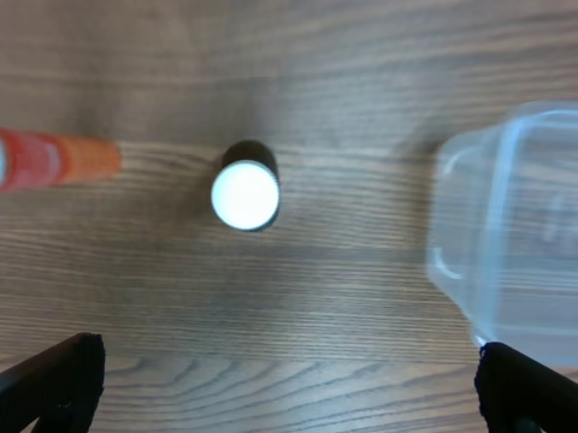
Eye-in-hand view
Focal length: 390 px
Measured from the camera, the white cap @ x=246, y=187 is 16.6 centimetres away.
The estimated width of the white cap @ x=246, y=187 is 2.8 centimetres.
